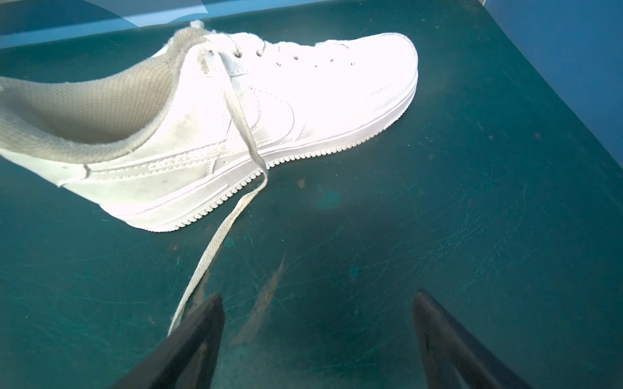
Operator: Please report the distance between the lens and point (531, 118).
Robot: approx. 204 millimetres
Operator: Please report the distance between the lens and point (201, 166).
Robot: approx. 145 millimetres
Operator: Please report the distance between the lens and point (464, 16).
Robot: approx. 289 millimetres
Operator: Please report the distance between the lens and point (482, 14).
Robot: approx. 287 millimetres
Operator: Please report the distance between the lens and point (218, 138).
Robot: approx. 138 millimetres
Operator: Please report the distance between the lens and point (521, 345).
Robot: approx. 129 millimetres
